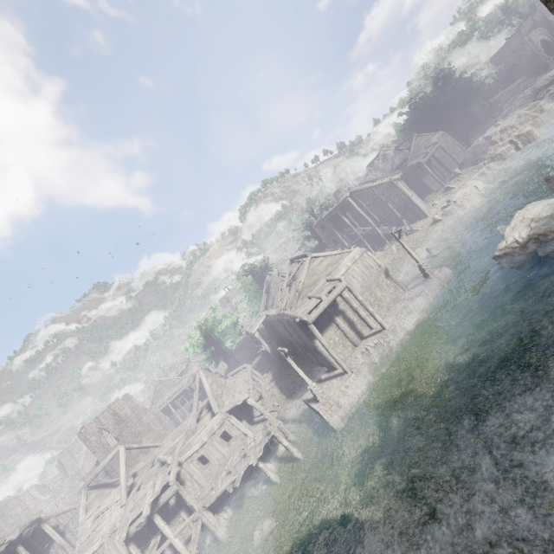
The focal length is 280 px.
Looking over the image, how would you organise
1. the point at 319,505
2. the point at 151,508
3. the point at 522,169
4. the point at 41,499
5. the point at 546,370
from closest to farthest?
the point at 546,370 < the point at 319,505 < the point at 151,508 < the point at 522,169 < the point at 41,499

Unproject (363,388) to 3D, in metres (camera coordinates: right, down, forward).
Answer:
(6.14, 7.93, 19.75)

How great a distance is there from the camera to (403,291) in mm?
25391

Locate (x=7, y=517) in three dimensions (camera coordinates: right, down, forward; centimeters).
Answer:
(-4590, 4089, 4716)

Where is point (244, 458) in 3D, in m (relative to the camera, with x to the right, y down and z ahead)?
(-2.31, 12.88, 19.67)

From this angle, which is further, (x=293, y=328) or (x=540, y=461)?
(x=293, y=328)

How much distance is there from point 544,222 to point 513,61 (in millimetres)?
73526

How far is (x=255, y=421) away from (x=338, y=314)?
11479 mm

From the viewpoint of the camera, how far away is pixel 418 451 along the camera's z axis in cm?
1262

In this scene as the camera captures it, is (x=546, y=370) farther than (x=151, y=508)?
No

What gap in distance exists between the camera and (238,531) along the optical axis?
17906 mm

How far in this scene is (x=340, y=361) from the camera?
803 inches

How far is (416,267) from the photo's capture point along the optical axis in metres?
28.7

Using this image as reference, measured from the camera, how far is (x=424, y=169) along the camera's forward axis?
137ft

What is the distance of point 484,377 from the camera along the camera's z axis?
13.0 meters

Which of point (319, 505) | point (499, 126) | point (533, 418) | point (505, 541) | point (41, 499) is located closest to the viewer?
point (505, 541)

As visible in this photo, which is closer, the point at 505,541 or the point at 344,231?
the point at 505,541

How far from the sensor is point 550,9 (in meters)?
1.74

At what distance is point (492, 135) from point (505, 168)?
750 cm

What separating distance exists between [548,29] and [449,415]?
7794 centimetres

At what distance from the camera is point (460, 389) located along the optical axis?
13492 millimetres

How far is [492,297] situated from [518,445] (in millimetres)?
10193

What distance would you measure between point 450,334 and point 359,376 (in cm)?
659
